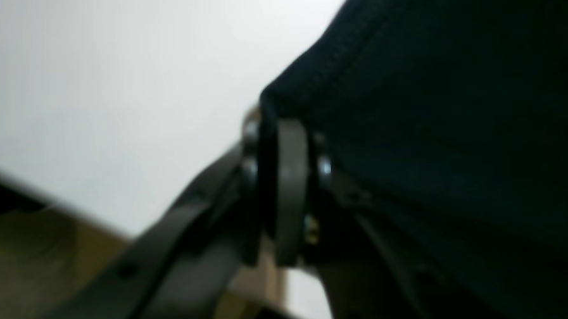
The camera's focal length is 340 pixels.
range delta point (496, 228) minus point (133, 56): 38 millimetres
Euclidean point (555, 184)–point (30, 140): 237 millimetres
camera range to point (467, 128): 162 millimetres
